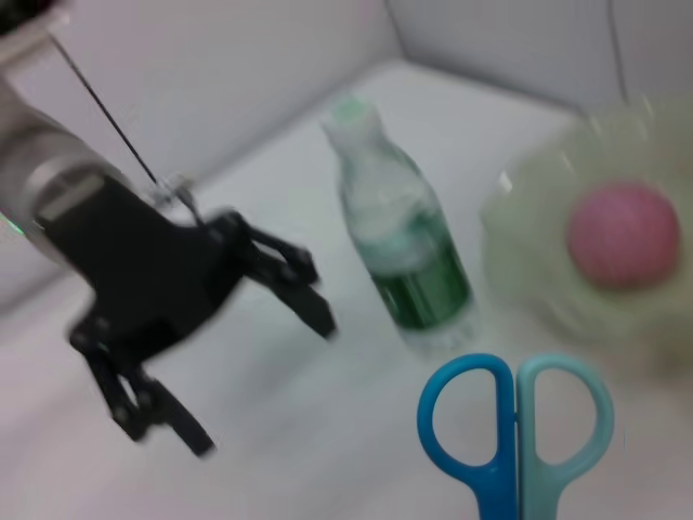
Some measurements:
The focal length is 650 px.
1. Distance of the spot at (50, 479) from the lens in cm?
51.4 centimetres
2. Distance of the spot at (413, 121) from the lens in cm?
72.4 centimetres
3. Distance of the spot at (371, 228) from the lens in cm?
38.0 centimetres
4. Distance of the spot at (329, 130) from the lens in cm?
35.8 centimetres
5. Distance of the spot at (442, 296) from the lens in cm?
40.3 centimetres
6. Distance of the spot at (68, 274) from the lens in cm?
77.7 centimetres
7. Taking depth into account, what's the distance between the spot at (473, 408) and the spot at (50, 479) in cm?
33.7 centimetres
8. How far away does the spot at (473, 408) sit from the point where this was shot in cm?
40.8 centimetres
